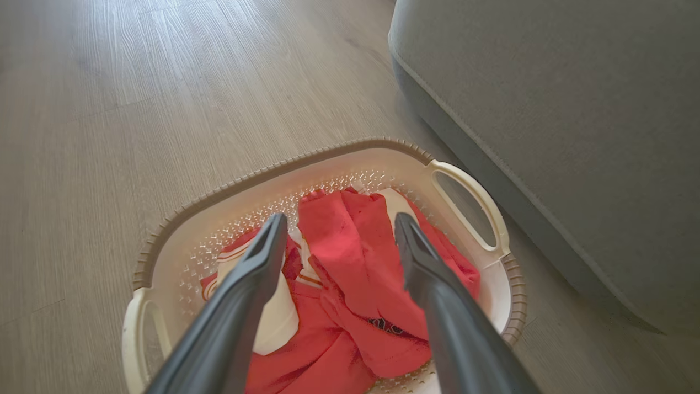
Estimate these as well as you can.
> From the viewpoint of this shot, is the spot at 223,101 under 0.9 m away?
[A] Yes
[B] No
[A] Yes
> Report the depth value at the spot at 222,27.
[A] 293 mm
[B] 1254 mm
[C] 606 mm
[C] 606 mm
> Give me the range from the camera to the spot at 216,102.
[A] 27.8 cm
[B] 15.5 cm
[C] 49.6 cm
[C] 49.6 cm
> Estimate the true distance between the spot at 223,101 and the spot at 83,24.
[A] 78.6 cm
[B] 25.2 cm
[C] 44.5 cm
[C] 44.5 cm
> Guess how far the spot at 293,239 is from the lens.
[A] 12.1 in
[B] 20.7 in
[A] 12.1 in
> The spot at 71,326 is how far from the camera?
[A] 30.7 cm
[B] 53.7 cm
[A] 30.7 cm
